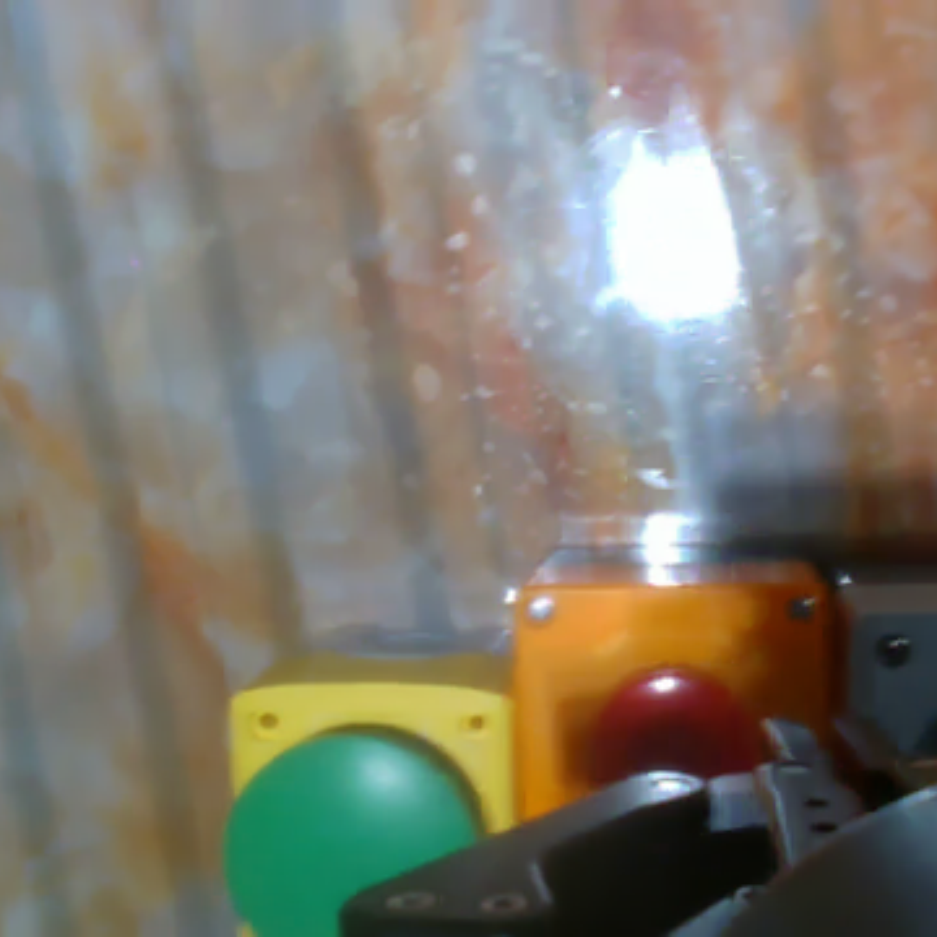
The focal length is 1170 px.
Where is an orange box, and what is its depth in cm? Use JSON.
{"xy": [719, 623], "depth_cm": 28.8}
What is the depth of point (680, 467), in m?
0.349
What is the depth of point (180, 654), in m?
0.363
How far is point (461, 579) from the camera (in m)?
0.356
